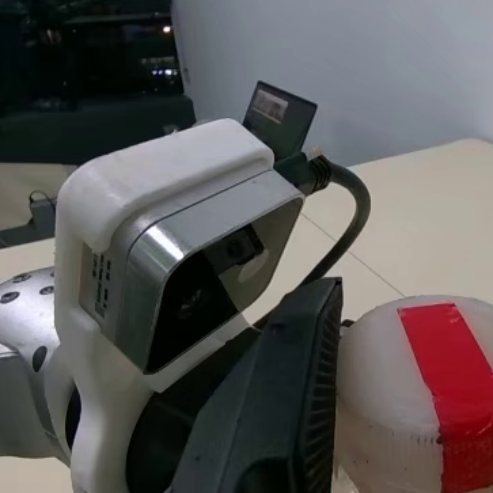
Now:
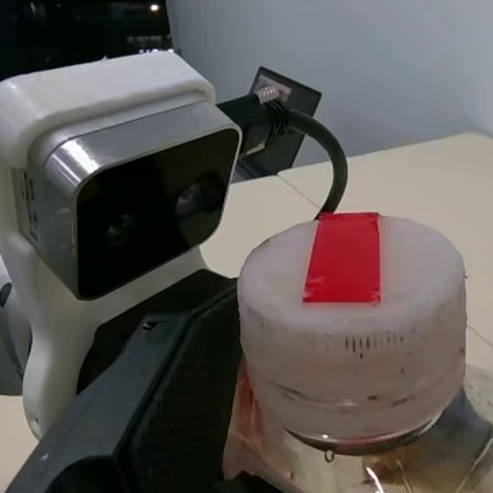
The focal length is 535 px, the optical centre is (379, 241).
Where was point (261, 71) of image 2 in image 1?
[259, 85]
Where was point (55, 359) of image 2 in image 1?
moved
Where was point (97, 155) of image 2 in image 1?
moved
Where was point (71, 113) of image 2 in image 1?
moved
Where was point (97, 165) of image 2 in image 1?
moved
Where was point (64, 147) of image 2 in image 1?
moved
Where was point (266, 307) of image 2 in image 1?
moved
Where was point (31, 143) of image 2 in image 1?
moved
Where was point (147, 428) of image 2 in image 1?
on the gripper
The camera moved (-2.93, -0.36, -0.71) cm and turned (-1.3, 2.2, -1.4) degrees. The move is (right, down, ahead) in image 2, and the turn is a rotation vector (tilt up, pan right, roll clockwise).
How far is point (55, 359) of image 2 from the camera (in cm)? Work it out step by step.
Match in image 1: it moved, so can't triangulate
Depth ~ 12.5 cm
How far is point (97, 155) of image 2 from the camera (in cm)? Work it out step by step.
Match in image 1: it moved, so can't triangulate
Depth ~ 9.5 cm
